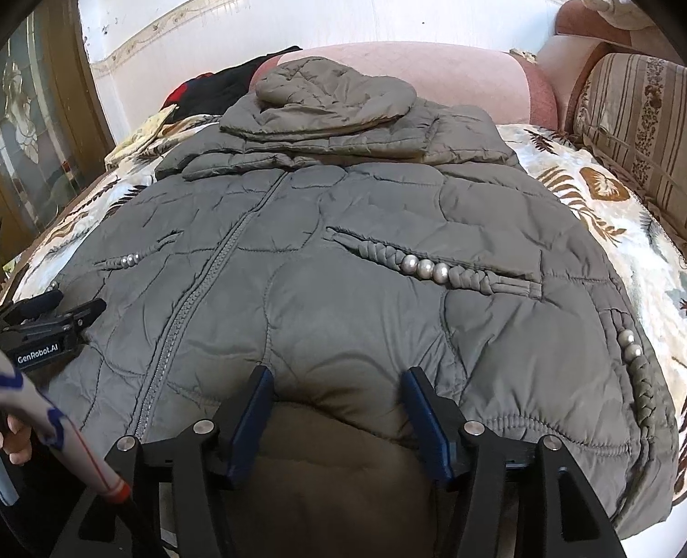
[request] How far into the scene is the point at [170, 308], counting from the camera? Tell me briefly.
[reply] Relative to the camera, the point at [170, 308] sits at a depth of 13.8 centimeters.
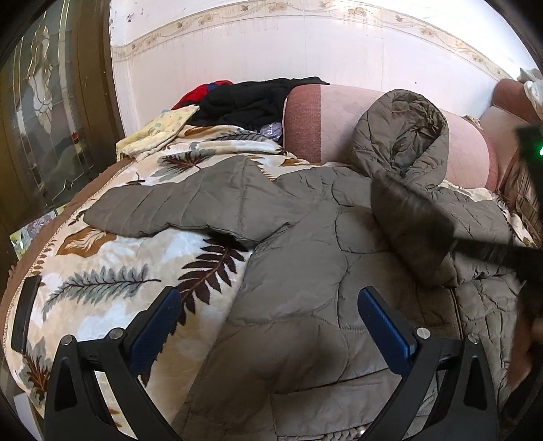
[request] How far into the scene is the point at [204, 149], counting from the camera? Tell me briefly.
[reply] Relative to the camera, the point at [204, 149] sits at a depth of 47.8 centimeters.
